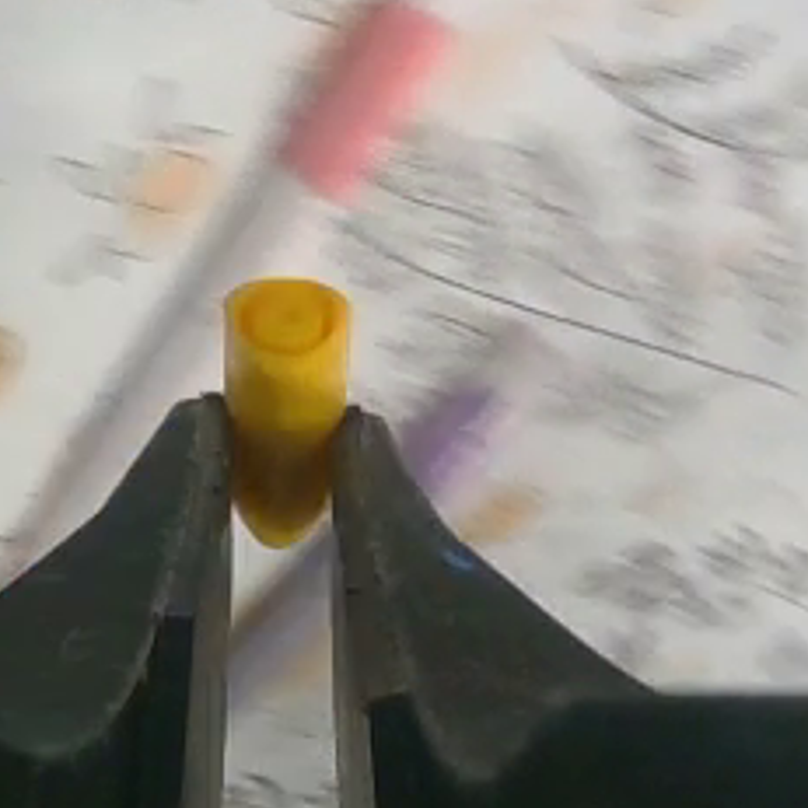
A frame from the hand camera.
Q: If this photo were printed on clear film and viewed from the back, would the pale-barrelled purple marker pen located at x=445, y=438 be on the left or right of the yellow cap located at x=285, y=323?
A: Left.
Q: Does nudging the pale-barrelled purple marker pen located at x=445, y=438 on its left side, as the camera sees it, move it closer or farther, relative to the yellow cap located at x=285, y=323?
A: Farther.
